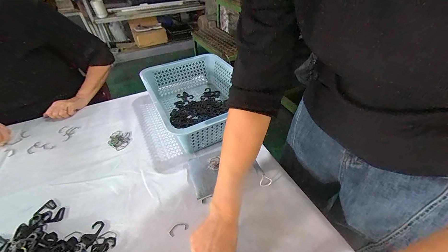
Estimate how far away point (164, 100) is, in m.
0.575
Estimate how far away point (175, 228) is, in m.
0.388
